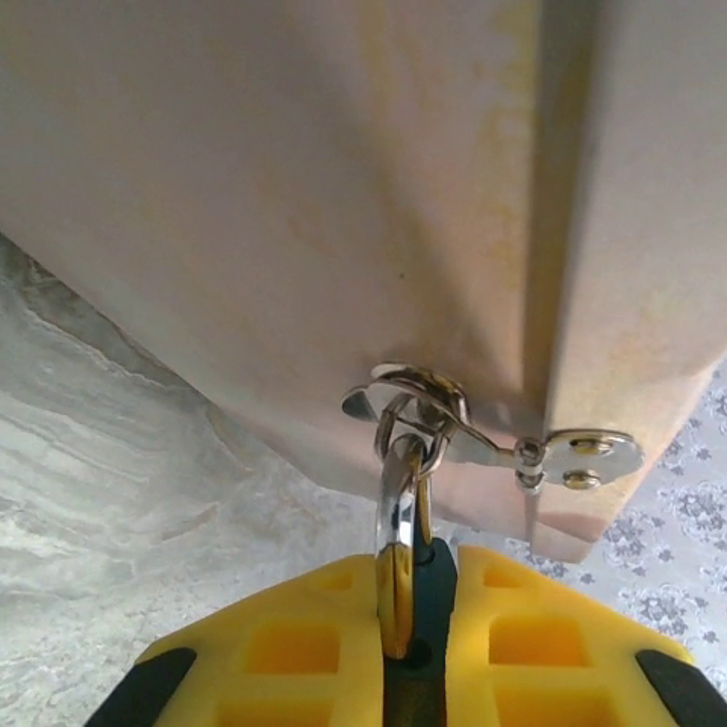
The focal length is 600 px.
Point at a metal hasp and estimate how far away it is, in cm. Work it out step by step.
Position in the image: (408, 400)
Endpoints: (346, 396), (621, 476)
Apparent span = √((621 − 346)² + (476 − 396)²) = 286 px
Physical span ≈ 4.3 cm
Depth = focal length × physical span / apparent span = 600 × 4.3 / 286 = 9.0 cm
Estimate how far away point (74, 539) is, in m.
0.148
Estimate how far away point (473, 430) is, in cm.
8.3
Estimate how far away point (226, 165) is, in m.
0.062
